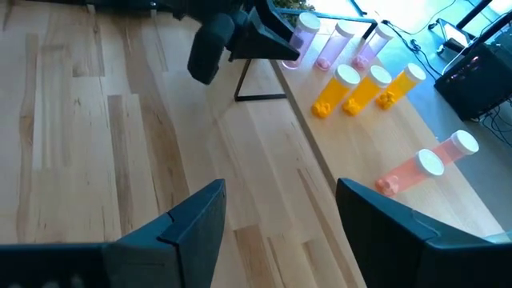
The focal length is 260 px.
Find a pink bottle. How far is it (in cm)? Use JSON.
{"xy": [424, 167], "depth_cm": 23.4}
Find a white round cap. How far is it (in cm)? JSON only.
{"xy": [462, 139], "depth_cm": 26.6}
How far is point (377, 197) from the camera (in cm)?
8.6
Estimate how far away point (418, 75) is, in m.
0.306
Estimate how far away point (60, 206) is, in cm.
30.2
